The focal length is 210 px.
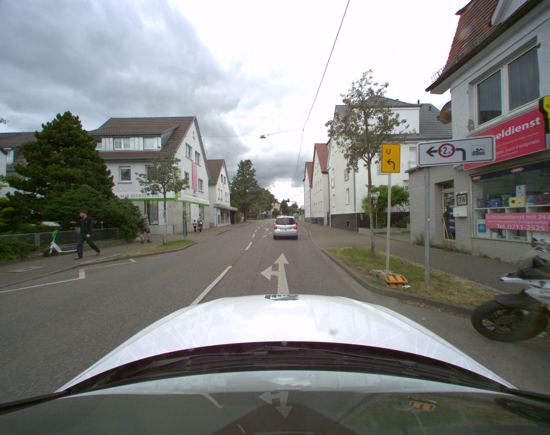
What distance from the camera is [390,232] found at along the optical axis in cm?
1453

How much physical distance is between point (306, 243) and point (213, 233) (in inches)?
441

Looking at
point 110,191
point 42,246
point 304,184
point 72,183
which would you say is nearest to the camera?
point 42,246

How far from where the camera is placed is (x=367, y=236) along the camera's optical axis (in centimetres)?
1336

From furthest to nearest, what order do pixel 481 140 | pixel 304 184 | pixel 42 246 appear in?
pixel 304 184, pixel 42 246, pixel 481 140

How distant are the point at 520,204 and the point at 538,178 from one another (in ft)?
9.96

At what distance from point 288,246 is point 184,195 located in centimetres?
1475

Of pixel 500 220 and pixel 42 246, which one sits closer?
pixel 500 220

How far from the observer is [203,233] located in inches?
799

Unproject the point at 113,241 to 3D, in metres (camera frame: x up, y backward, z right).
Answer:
(-1.41, -11.81, -9.48)

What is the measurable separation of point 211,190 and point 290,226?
72.0 feet

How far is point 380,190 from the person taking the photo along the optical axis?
49.5 ft

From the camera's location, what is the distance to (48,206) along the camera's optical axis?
37.0 feet

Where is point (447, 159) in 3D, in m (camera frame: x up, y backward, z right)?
(1.13, -4.16, 3.41)

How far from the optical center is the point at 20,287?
5056mm

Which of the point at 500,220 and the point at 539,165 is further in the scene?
the point at 500,220

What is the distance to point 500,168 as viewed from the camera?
591 centimetres

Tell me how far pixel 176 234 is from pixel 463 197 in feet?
64.7

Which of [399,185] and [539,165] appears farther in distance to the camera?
[399,185]

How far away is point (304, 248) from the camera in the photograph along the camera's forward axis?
32.3 feet

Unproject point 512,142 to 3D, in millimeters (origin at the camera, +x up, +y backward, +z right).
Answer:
(1878, -5335, 6067)

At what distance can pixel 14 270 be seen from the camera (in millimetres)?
6392

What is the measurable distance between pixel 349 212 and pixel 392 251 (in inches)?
411
